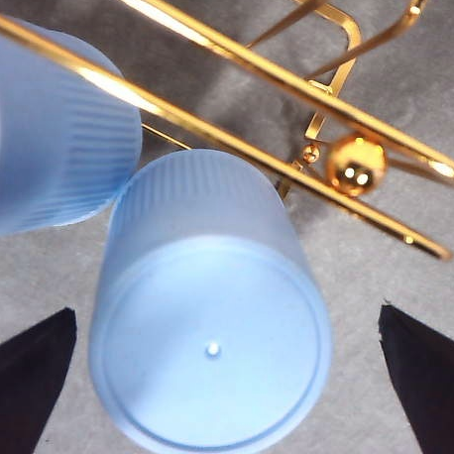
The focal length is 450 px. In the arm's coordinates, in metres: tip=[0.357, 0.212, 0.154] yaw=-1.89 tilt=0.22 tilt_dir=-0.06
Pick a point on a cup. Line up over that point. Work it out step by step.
Cup: pixel (211, 346)
Spot straight below the gripper: (231, 322)
Error right in the image ≈ -0.004 m
Error up in the image ≈ 0.004 m
Image right, in the arm's axes = (cos(yaw), sin(yaw)) = (cos(-1.89), sin(-1.89)) = (-0.314, -0.949)
Image up, in the arm's axes = (-sin(yaw), cos(yaw)) = (0.949, -0.314)
Move = error right · image right + error up · image up = -0.004 · (-0.314, -0.949) + 0.004 · (0.949, -0.314) = (0.005, 0.003) m
Target = tip + move = (0.357, 0.212) + (0.005, 0.003) = (0.362, 0.215) m
Length of the move = √(0.005² + 0.003²) = 0.006 m
Already lined up (within 0.02 m)? 0.006 < 0.02, so yes
